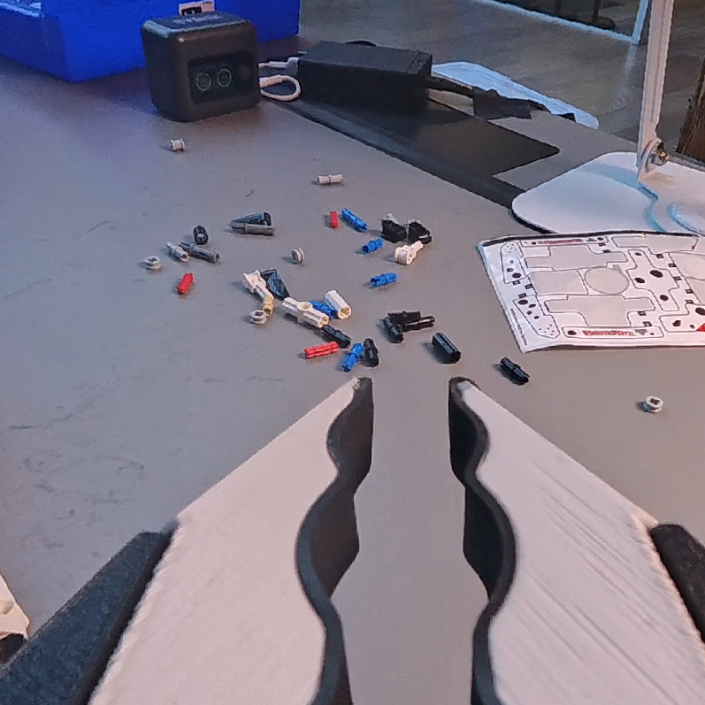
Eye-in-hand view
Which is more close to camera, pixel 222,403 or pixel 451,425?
Pixel 451,425.
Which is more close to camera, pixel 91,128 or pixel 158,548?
Pixel 158,548.
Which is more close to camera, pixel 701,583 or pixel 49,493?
Pixel 701,583.
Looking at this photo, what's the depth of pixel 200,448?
10.9 inches.
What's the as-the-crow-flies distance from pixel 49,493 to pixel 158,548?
7.4 inches.
